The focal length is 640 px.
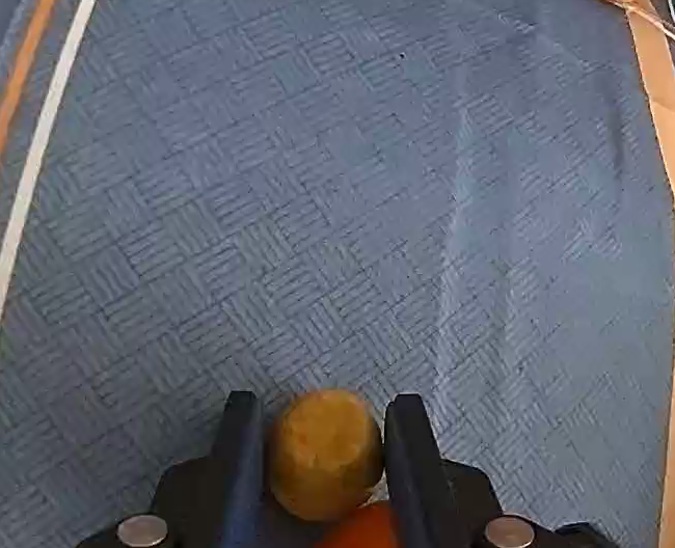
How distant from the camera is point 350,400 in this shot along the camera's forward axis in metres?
0.120

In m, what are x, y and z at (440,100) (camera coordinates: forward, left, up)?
(0.167, -0.028, 0.047)

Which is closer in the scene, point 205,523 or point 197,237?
point 205,523

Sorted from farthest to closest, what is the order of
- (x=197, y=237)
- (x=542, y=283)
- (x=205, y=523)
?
(x=542, y=283) > (x=197, y=237) > (x=205, y=523)

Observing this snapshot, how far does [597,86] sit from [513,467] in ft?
0.428

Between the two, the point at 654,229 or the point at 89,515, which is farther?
the point at 654,229

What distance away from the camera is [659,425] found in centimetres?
17.6

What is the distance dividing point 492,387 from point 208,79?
3.98 inches

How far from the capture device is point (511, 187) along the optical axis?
0.169m

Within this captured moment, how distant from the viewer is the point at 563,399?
0.531 feet

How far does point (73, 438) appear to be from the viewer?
0.369 ft

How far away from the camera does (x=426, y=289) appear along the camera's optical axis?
152mm

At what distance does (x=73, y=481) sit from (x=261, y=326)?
51mm

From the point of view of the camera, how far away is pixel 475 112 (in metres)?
0.171

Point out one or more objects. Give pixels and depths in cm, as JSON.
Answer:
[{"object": "small brown round fruit", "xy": [325, 473], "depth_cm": 11.3}]

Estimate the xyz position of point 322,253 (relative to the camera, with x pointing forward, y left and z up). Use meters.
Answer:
(0.143, 0.003, 0.004)

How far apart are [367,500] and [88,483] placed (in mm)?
54

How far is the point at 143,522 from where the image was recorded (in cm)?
7.9
